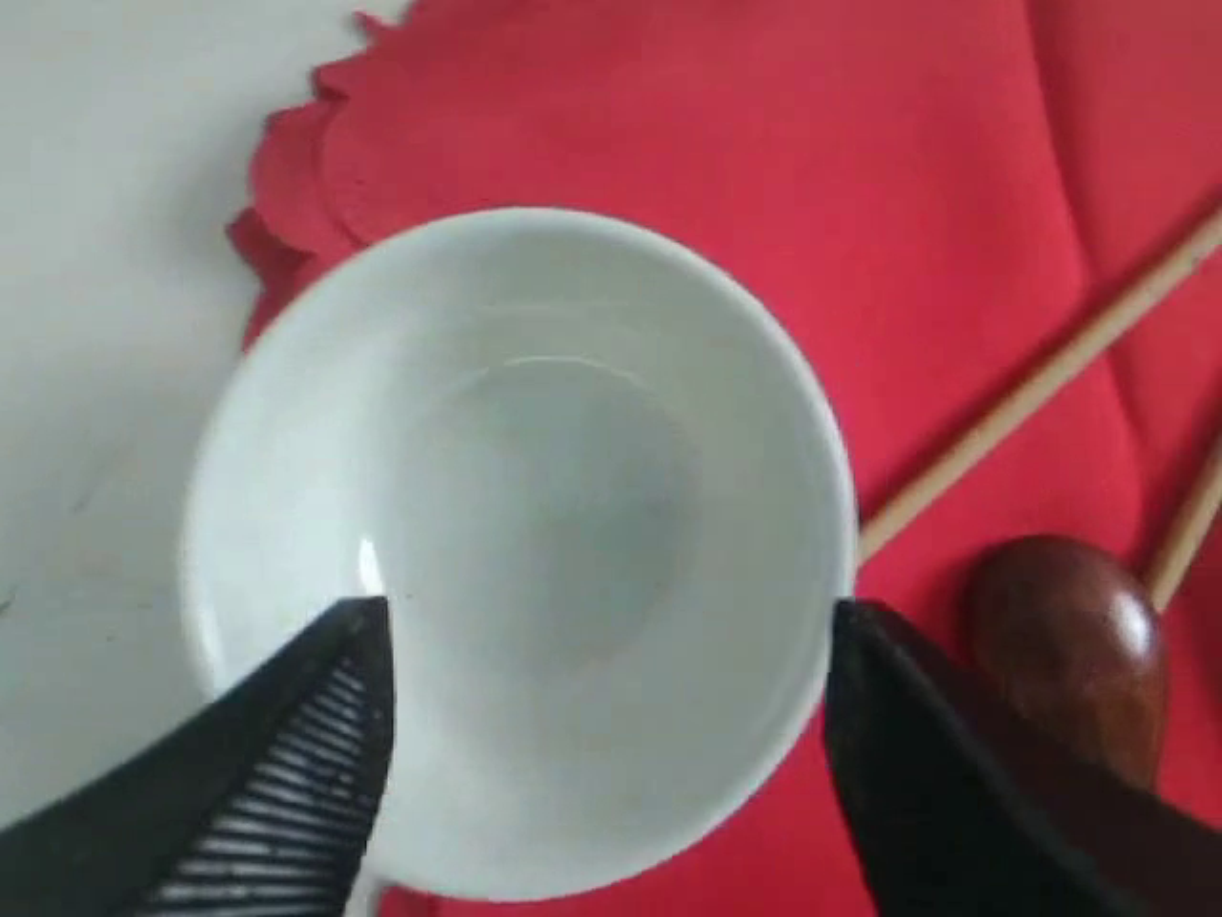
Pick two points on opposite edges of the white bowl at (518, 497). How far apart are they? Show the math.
Actual size: about 12.6 cm
Edges: (303, 295), (750, 795)
Apparent size = sqrt((750 - 303)^2 + (795 - 295)^2) = 671 px
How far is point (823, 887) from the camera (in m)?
0.225
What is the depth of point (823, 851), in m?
0.225
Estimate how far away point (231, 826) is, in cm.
7.2
